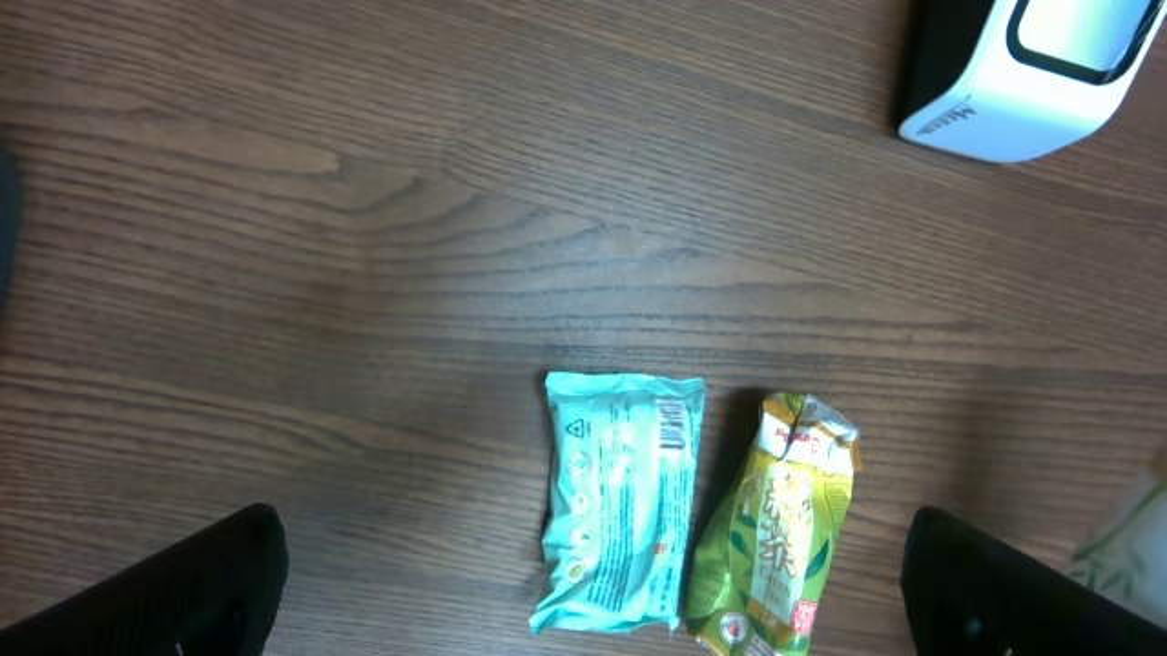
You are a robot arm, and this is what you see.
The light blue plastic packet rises 36 mm from the table.
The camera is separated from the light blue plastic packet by 286 mm.
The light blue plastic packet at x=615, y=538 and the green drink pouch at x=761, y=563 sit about 71 mm from each other.
